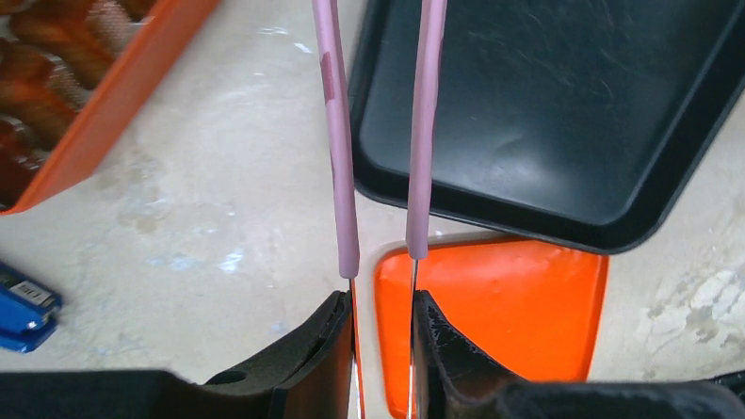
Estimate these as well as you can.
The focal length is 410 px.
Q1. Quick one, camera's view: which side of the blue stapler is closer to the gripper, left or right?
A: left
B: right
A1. B: right

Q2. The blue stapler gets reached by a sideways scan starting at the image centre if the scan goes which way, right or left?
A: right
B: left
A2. B: left

